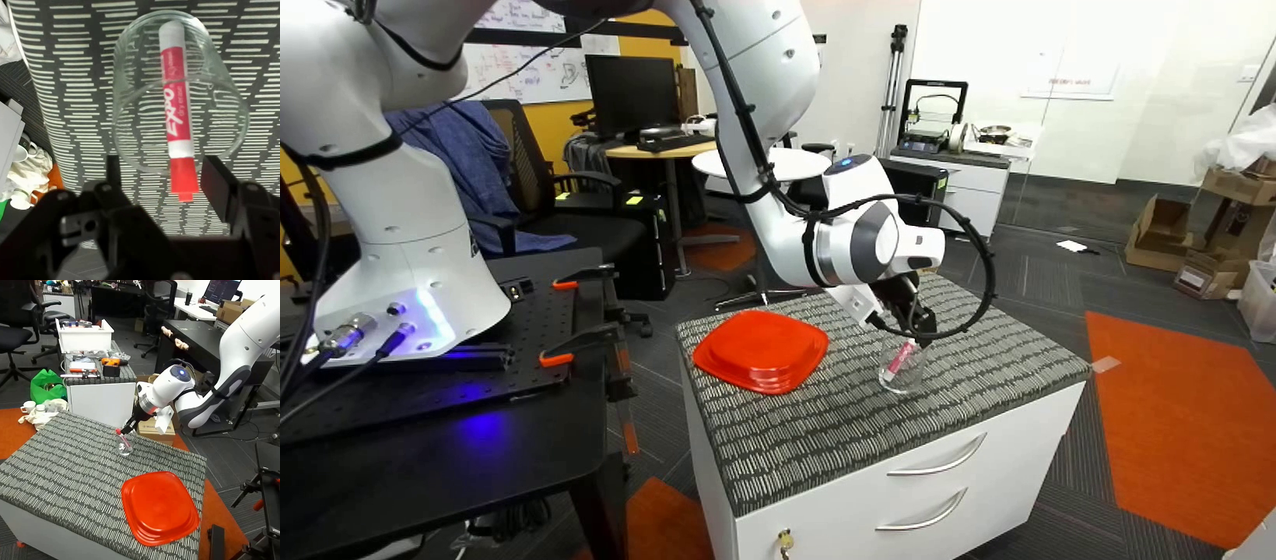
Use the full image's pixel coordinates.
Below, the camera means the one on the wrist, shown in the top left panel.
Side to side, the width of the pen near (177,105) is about 1.7 centimetres.
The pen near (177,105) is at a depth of 20.1 centimetres.
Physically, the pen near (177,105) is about 13.2 centimetres in length.
